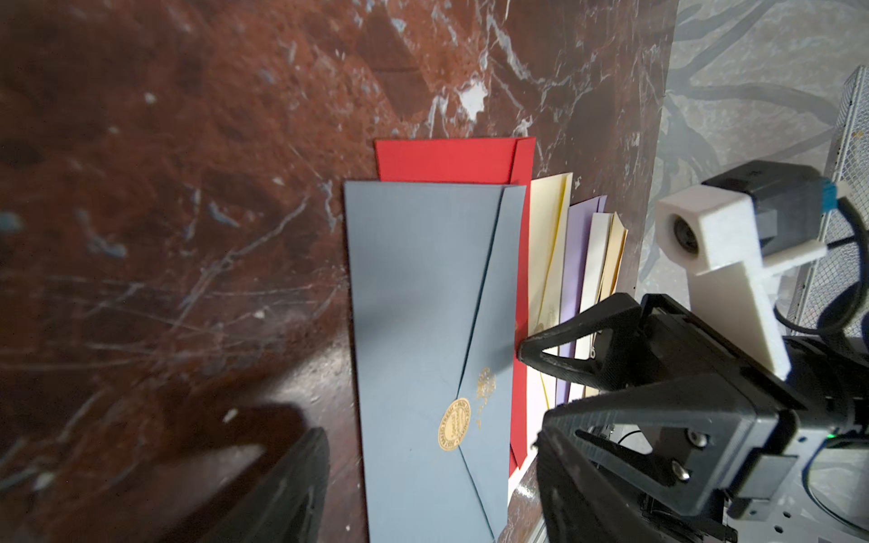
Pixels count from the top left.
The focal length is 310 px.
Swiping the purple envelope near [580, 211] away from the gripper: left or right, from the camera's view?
right
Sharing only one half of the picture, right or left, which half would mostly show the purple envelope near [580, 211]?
right
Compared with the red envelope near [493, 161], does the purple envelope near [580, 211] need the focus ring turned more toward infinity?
yes
